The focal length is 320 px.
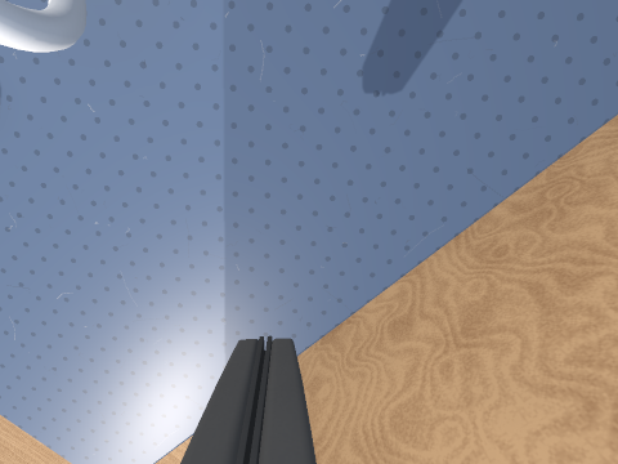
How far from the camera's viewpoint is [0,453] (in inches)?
43.02

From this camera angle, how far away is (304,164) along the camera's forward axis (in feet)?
0.464

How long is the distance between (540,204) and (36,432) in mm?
422

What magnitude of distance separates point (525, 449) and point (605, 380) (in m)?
0.053

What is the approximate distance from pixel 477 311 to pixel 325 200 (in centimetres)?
18.7

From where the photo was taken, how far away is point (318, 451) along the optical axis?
0.264 meters

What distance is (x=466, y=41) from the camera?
0.128 m

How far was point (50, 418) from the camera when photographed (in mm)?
184

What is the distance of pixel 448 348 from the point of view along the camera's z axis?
252mm

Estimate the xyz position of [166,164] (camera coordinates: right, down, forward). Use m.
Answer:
(-0.064, -0.031, 0.140)

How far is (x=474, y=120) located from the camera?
5.39 inches

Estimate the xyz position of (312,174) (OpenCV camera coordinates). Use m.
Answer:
(0.001, -0.026, 0.143)

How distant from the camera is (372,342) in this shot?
32.1cm

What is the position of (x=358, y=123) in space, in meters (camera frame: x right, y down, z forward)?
(0.021, -0.046, 0.136)

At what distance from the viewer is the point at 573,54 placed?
0.427 ft

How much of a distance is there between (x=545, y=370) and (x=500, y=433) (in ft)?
0.149

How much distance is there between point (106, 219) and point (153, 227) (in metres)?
0.023
